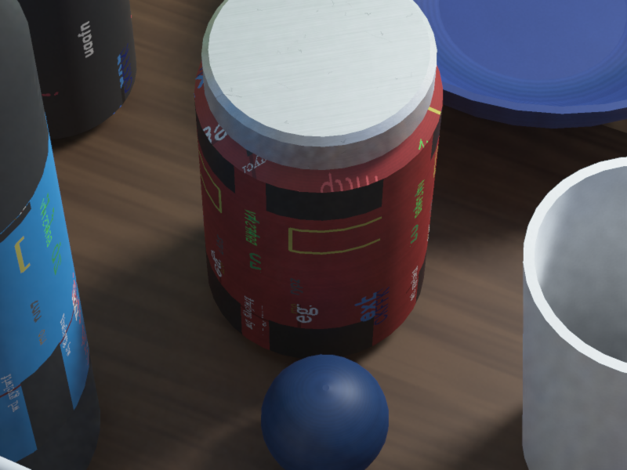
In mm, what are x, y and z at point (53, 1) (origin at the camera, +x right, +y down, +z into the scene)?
(-83, -75, 593)

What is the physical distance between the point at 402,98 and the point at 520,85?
15.9 centimetres

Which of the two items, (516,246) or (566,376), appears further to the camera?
(516,246)

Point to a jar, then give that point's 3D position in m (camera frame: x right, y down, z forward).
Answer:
[317,168], at (0.001, -0.019, 0.519)

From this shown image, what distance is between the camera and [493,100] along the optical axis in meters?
0.607

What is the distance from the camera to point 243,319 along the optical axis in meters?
0.599

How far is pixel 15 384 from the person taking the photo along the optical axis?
0.512 metres

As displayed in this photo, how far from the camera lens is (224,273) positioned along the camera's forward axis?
0.588m

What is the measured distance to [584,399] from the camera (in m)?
0.510

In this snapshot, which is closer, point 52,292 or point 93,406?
point 52,292

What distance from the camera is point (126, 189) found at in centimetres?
64.7

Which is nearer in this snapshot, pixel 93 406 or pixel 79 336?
pixel 79 336

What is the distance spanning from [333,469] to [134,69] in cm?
17.9

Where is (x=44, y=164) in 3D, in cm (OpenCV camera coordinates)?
(-6.8, -1.8, 46.7)

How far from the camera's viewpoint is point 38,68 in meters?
0.619

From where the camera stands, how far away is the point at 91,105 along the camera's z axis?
0.644 m

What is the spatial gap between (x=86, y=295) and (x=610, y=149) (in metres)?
0.192

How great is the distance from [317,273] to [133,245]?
0.098 metres
